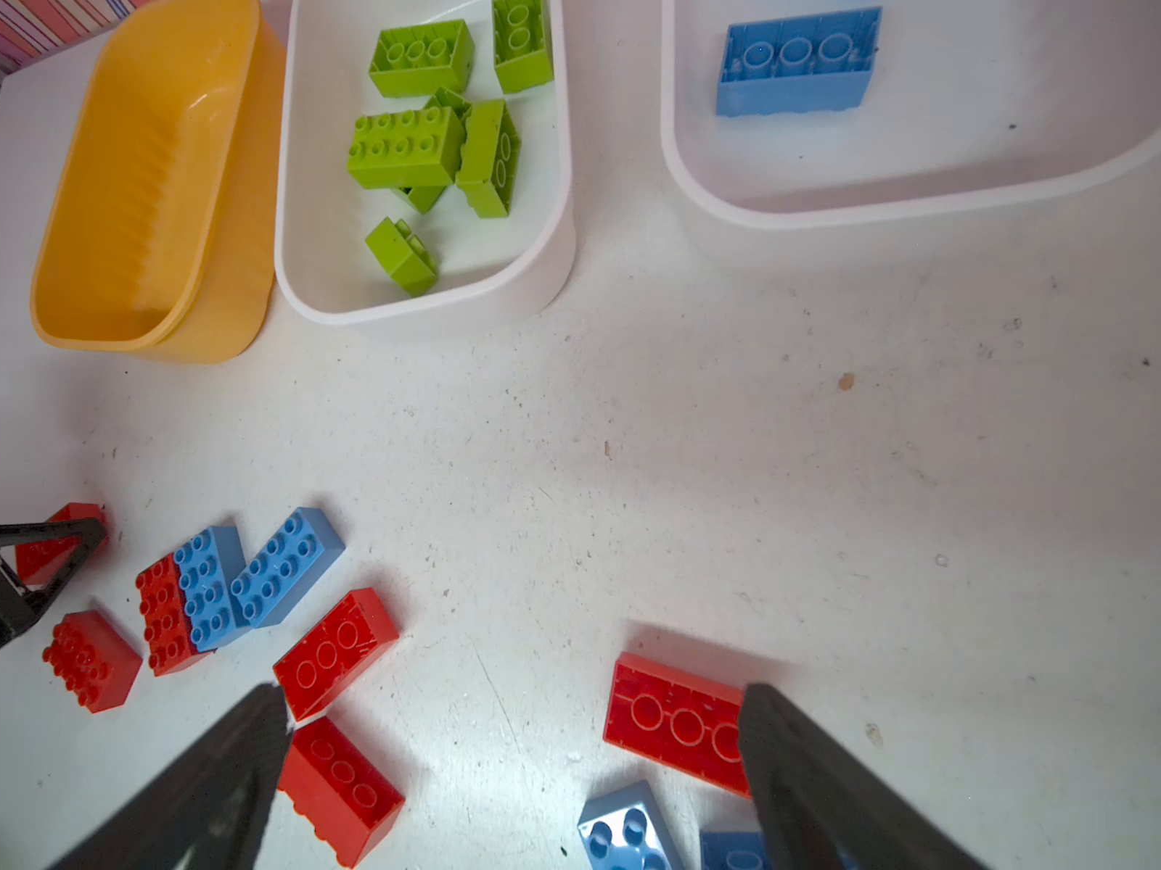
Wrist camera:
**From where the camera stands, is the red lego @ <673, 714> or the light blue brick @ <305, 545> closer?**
red lego

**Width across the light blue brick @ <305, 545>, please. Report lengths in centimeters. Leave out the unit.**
3.5

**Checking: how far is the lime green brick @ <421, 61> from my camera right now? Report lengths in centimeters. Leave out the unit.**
31.3

